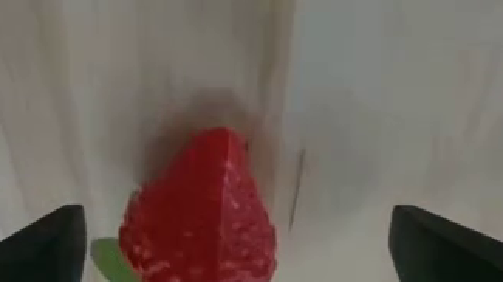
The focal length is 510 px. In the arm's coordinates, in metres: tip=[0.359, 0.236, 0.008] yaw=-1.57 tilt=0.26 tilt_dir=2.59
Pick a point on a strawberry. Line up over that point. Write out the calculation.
Strawberry: pixel (198, 225)
Going straight down, the gripper lands at: (256, 226)
Offset right in the picture ≈ -0.011 m
Offset up in the picture ≈ 0.011 m
Picture right, in the arm's axes = (cos(yaw), sin(yaw)) = (cos(-1.57), sin(-1.57)) = (0.001, -1.000)
Picture up, in the arm's axes = (-sin(yaw), cos(yaw)) = (1.000, 0.001)
Move = offset right * picture right + offset up * picture up = -0.011 * (0.001, -1.000) + 0.011 * (1.000, 0.001) = (0.011, 0.011) m
New position = tip + move = (0.359, 0.236) + (0.011, 0.011) = (0.370, 0.247) m
Length of the move = sqrt(0.011^2 + 0.011^2) = 0.016 m
Lined up already (within 0.02 m)? 0.016 < 0.02, so yes
